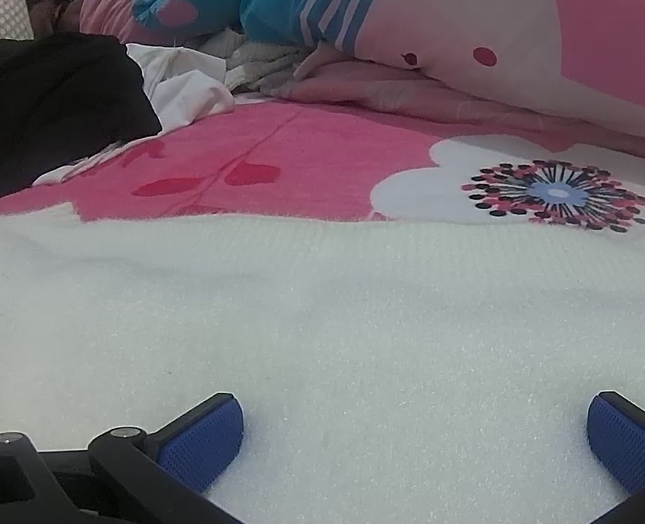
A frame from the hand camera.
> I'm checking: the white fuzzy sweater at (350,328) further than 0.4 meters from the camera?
Nope
